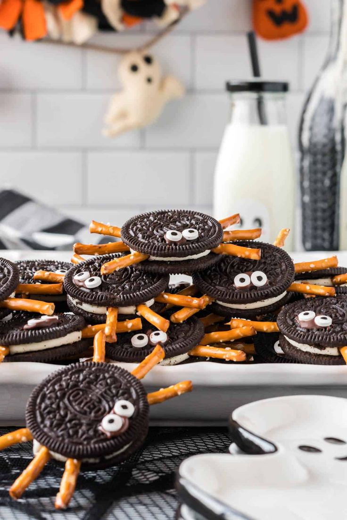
The breadth of the glass milk bottle at column 257, row 160 is about five centimetres.
The overall length of the hanging ghost ornament works out to nine centimetres.
Of the oreo cookie at column 89, row 414 and the glass milk bottle at column 257, row 160, the more distant from the viewpoint is the glass milk bottle.
A gripper closing on the oreo cookie at column 89, row 414 needs an opening of about five centimetres.
The estimated width of the hanging ghost ornament is five centimetres.
